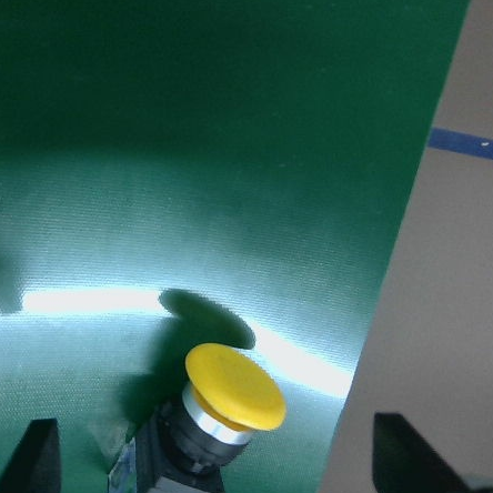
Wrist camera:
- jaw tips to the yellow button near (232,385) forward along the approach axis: 0.007 m
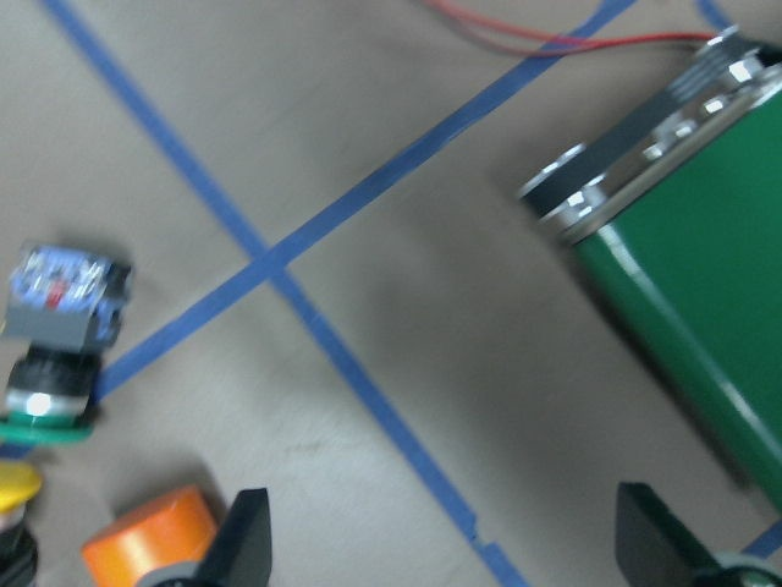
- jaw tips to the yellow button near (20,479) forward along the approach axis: 0.062 m
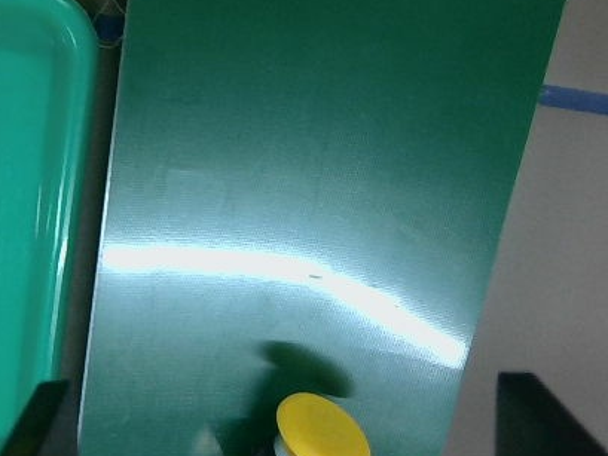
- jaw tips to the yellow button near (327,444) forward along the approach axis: 0.087 m
